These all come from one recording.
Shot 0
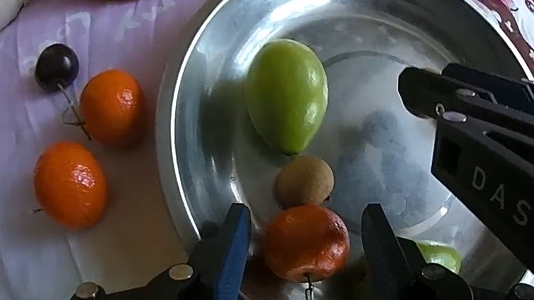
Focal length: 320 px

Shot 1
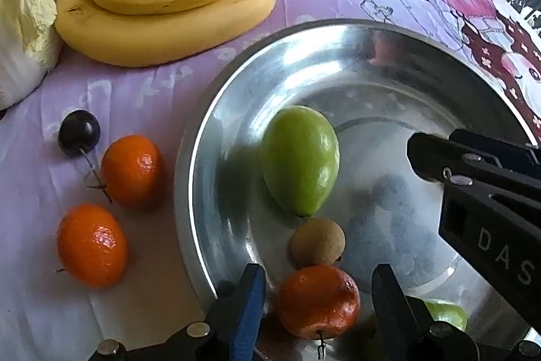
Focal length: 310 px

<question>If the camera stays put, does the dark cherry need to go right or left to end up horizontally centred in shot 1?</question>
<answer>Right</answer>
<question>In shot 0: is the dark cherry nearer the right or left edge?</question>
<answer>Left</answer>
